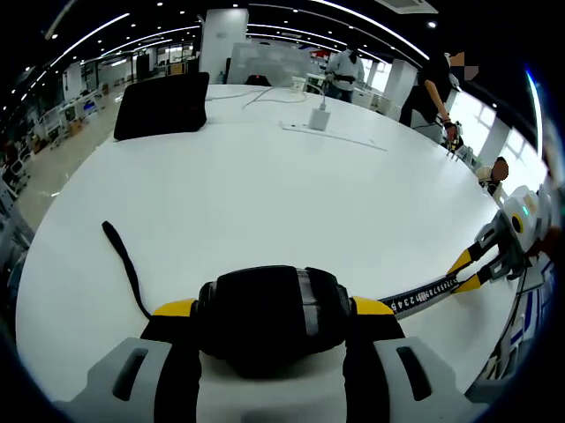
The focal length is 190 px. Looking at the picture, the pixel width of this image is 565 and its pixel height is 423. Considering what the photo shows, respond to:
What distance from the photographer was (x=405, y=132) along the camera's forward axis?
78.5cm

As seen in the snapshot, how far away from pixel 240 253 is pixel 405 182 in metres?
0.385

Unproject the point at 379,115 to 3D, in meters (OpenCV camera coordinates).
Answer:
(0.631, -0.624, 0.905)

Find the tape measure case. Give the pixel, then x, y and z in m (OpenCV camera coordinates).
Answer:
(264, 304), at (-0.005, 0.036, 0.070)

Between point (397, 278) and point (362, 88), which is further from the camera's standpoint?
point (362, 88)

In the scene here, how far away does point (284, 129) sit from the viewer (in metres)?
0.404

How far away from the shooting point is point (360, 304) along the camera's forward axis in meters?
0.092

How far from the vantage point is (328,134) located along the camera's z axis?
0.429 m

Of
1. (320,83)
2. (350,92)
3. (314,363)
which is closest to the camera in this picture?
(314,363)

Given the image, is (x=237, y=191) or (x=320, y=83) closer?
(x=237, y=191)

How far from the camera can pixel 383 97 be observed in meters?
4.053

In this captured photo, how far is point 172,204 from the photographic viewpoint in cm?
20.7

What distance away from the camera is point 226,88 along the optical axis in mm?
698

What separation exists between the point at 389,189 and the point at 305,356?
1.041 feet

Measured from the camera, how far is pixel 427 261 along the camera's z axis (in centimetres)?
20.4

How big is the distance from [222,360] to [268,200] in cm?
18.6

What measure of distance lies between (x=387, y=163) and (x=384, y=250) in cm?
28.7

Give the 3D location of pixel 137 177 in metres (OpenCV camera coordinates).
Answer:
(-0.222, -0.060, 0.231)
